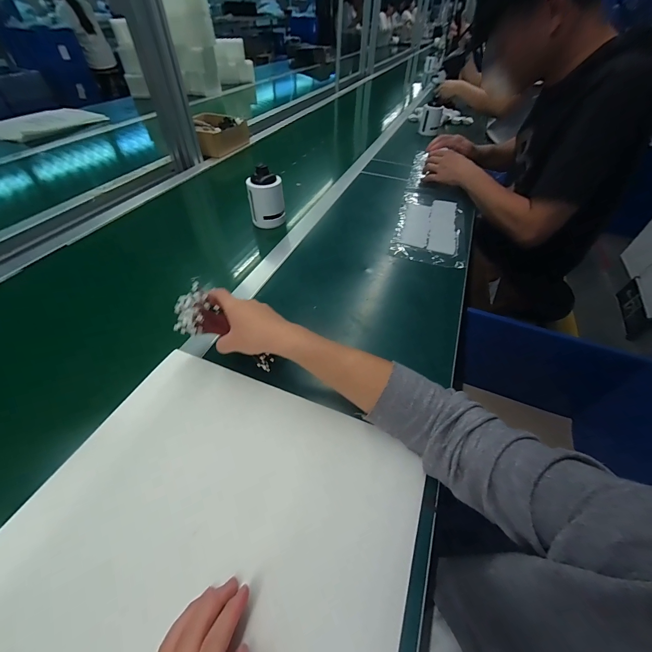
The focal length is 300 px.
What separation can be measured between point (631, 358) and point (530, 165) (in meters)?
0.507

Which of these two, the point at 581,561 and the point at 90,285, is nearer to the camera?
the point at 581,561

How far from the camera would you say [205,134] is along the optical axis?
0.900 m

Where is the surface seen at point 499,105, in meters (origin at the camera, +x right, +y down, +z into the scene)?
(0.685, -0.870, 1.174)

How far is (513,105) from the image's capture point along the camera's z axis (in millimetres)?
1127

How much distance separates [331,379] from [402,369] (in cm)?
8.4

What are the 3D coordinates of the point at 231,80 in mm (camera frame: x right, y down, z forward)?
(-518, -1346, 1626)

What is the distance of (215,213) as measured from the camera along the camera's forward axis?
1.045 metres

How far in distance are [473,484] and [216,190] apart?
3.566ft

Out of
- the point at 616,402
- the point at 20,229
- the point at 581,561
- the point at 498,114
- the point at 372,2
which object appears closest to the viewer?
the point at 581,561

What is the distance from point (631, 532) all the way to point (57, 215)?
3.564ft

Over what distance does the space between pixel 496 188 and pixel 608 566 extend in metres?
0.731

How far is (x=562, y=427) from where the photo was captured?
850 millimetres

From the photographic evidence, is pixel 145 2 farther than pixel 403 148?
No

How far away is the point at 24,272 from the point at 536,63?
1133 millimetres

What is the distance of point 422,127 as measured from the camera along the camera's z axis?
3.739 ft

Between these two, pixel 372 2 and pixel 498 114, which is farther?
pixel 372 2

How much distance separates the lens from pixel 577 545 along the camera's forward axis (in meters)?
0.187

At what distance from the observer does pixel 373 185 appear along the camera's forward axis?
2.756 feet

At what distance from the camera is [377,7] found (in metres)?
1.667

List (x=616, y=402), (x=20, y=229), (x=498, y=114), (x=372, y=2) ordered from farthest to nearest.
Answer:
(x=372, y=2), (x=498, y=114), (x=616, y=402), (x=20, y=229)

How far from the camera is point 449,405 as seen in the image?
0.307 m

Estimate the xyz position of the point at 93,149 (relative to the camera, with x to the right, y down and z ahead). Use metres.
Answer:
(-1.540, -1.171, 1.966)
